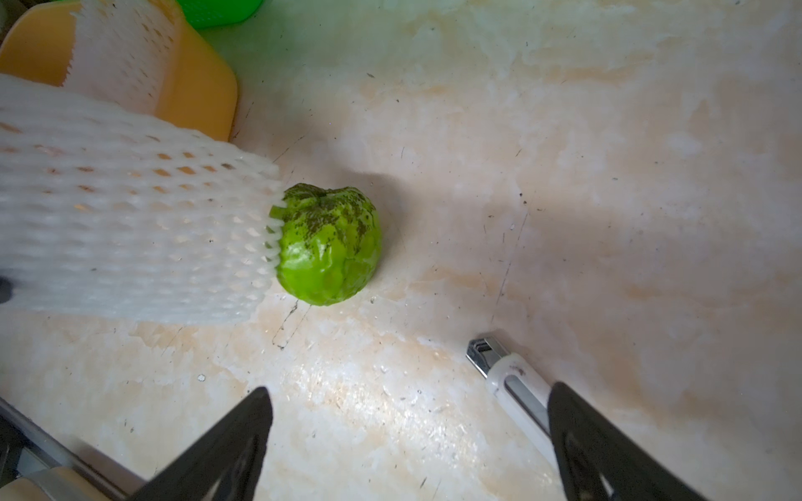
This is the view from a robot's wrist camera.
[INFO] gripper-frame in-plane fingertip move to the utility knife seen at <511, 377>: 2in right, 2in down
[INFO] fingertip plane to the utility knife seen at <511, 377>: 2in
